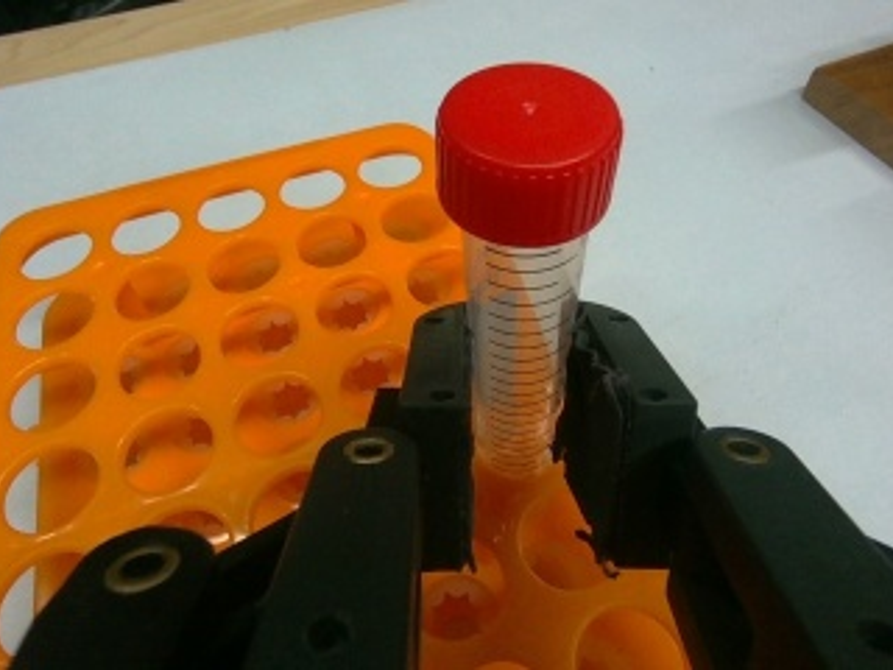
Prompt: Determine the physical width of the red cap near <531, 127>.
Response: 1.7 centimeters

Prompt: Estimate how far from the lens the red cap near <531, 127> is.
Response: 5.7 centimeters

